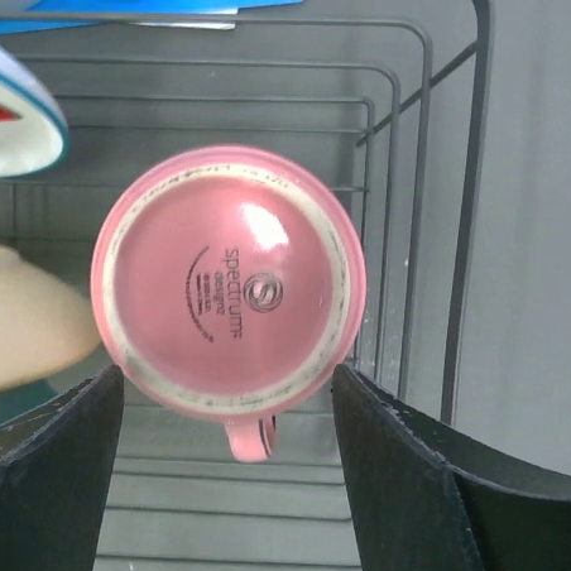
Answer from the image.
Distance from the claw tips to the pink mug is estimated at 0.03 meters.
Relative to the gripper, the dish rack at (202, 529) is on the left.
The dish rack lies ahead of the gripper tips, along the gripper axis, by 0.01 meters.
